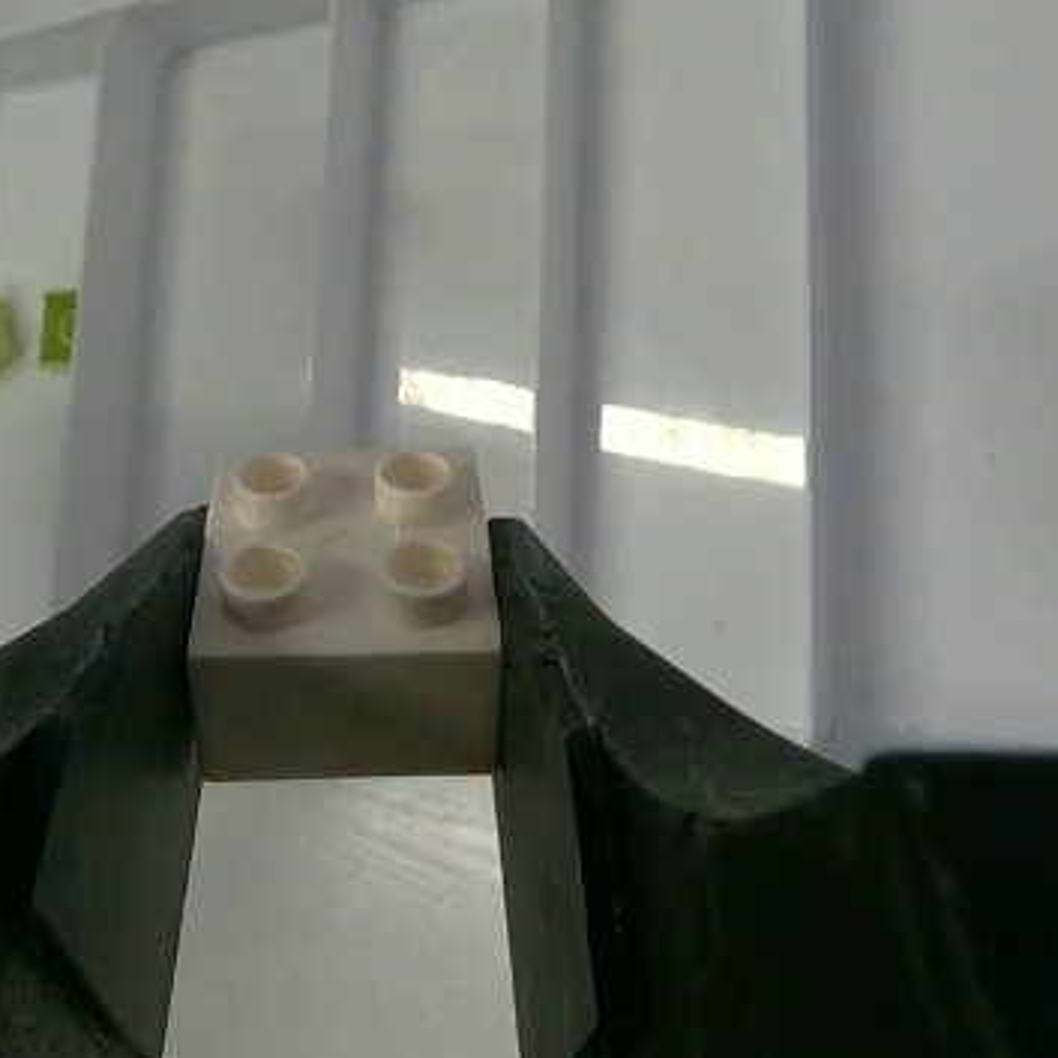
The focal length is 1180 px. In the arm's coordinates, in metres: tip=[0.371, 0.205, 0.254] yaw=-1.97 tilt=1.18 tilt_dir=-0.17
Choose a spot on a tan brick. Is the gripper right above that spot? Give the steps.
Tan brick: pixel (346, 615)
Going straight down, the gripper lands at: (353, 544)
Gap right in the image: about 0.013 m
Gap up in the image: about -0.011 m
Image right, in the arm's axes = (cos(yaw), sin(yaw)) = (cos(-1.97), sin(-1.97)) = (-0.389, -0.921)
Image up, in the arm's axes = (-sin(yaw), cos(yaw)) = (0.921, -0.389)
Move = gap right * image right + gap up * image up = 0.013 * (-0.389, -0.921) + (-0.011) * (0.921, -0.389) = (-0.015, -0.008) m
New position = tip + move = (0.371, 0.205) + (-0.015, -0.008) = (0.356, 0.197) m
Length of the move = sqrt((-0.015)^2 + (-0.008)^2) = 0.017 m
Lined up (within 0.02 m)? 0.017 < 0.02, so yes
